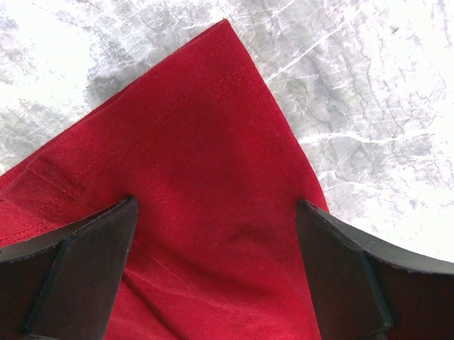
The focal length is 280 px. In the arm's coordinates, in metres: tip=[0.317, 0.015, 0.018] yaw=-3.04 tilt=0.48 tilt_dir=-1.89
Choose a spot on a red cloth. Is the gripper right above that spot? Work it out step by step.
Red cloth: at (196, 139)
Where the gripper would land: (213, 200)
Offset right in the image ≈ -0.008 m
Offset up in the image ≈ 0.034 m
Image right, in the arm's axes = (cos(yaw), sin(yaw)) = (cos(-3.04), sin(-3.04)) = (-0.995, -0.101)
Image up, in the arm's axes = (-sin(yaw), cos(yaw)) = (0.101, -0.995)
Move = offset right × image right + offset up × image up = -0.008 × (-0.995, -0.101) + 0.034 × (0.101, -0.995) = (0.011, -0.033) m
New position = tip + move = (0.317, 0.015) + (0.011, -0.033) = (0.328, -0.018) m
Length of the move = √(0.011² + (-0.033)²) = 0.035 m
Lined up (within 0.02 m)? 0.035 ≥ 0.02, so no
